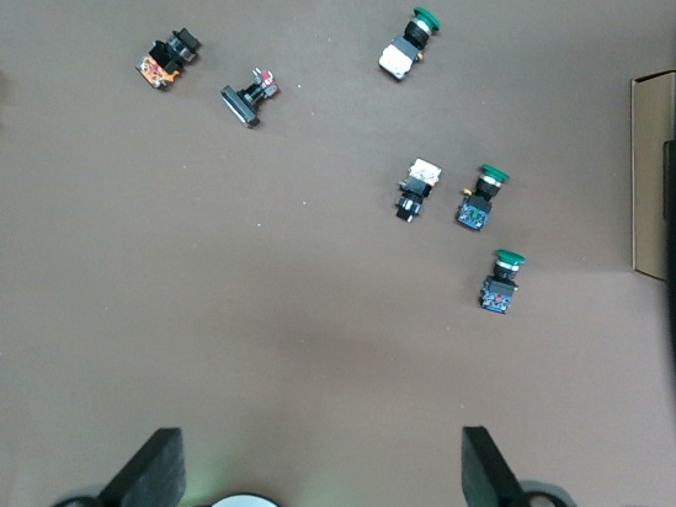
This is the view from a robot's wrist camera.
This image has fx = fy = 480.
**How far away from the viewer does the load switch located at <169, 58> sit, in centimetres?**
58.4 cm

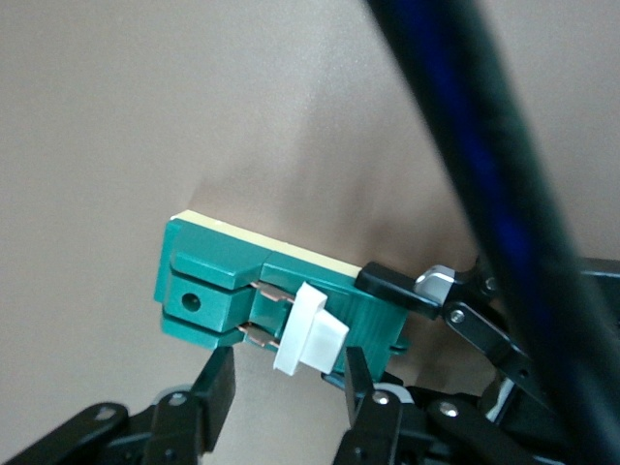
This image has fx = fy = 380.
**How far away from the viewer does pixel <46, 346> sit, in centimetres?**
24.1 cm

